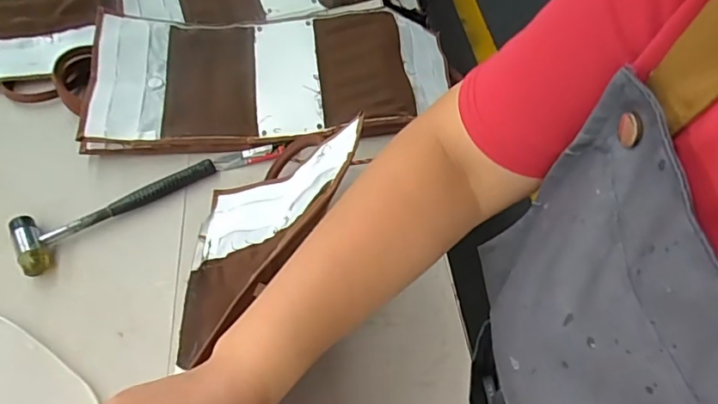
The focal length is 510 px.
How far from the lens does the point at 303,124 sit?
26.55 inches

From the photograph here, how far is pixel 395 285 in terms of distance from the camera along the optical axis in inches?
12.66

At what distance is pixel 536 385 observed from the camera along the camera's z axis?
248 millimetres

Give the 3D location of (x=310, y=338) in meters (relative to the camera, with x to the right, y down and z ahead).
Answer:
(-0.028, 0.078, 0.287)

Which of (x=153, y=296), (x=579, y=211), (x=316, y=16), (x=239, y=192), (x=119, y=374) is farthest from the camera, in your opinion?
(x=316, y=16)

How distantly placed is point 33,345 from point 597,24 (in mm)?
557

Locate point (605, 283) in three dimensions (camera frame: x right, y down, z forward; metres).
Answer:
(0.095, 0.032, 0.202)

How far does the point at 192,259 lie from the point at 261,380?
32.8cm

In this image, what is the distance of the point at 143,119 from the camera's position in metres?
0.649

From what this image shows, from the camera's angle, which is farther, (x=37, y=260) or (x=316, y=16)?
(x=316, y=16)

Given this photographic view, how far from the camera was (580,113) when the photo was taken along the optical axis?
0.255 meters

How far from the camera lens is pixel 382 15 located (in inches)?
30.18

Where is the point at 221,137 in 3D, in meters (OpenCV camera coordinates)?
(-0.178, -0.083, 0.646)

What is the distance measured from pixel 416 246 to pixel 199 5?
2.172 feet

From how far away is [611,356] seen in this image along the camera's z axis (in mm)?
196

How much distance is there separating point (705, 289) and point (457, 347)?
0.386 m

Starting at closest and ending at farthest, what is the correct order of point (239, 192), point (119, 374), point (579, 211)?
point (579, 211) → point (119, 374) → point (239, 192)

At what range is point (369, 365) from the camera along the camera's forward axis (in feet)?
1.645

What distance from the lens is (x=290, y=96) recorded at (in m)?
0.694

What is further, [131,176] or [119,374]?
[131,176]

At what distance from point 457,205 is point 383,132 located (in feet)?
1.138

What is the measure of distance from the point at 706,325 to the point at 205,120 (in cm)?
60.5

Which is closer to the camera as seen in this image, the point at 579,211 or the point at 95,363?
the point at 579,211
